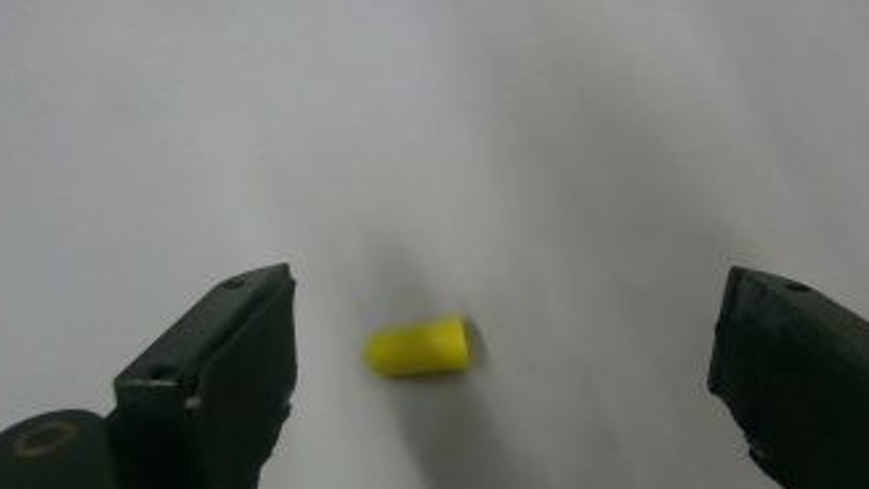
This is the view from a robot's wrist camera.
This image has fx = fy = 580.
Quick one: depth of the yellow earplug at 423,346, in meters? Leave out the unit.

0.132

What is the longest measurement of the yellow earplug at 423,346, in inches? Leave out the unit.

1.0

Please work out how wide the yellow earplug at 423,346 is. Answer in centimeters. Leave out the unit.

1.1

